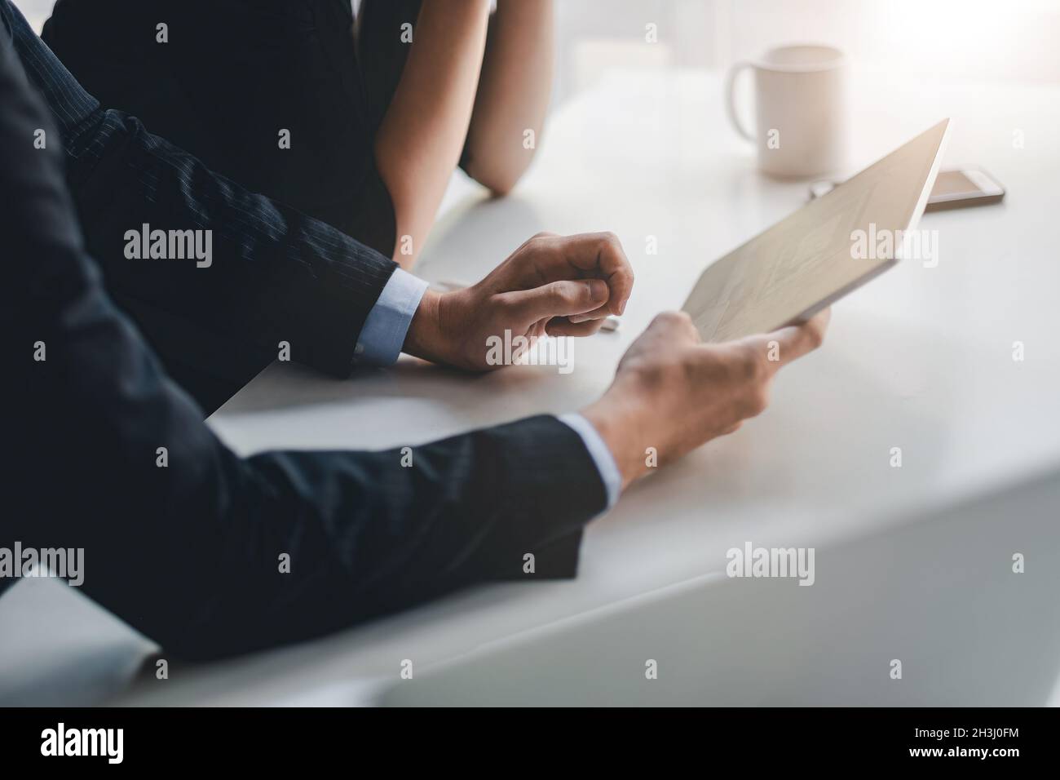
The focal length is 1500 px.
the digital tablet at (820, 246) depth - 0.886 m
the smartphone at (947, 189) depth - 1.126 m
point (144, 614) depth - 0.727 m
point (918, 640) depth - 0.853 m
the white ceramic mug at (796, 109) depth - 1.208 m
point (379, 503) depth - 0.744 m
